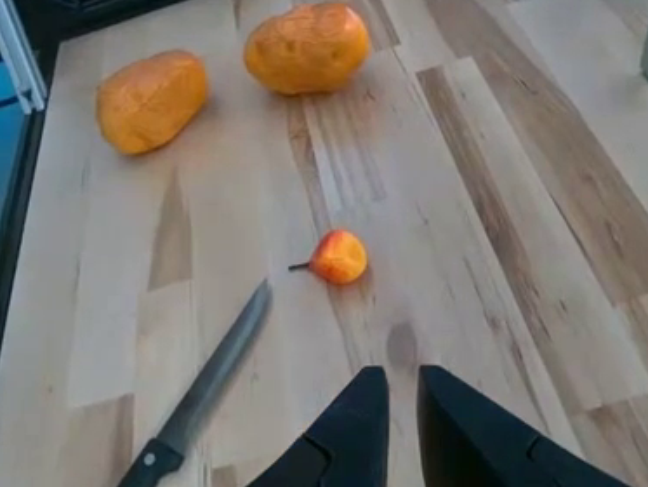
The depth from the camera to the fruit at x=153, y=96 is 41.1cm.
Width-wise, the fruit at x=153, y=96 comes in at 5.9cm.
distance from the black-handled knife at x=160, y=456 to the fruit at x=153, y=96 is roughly 26.4cm
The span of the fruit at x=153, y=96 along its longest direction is 8.7cm.
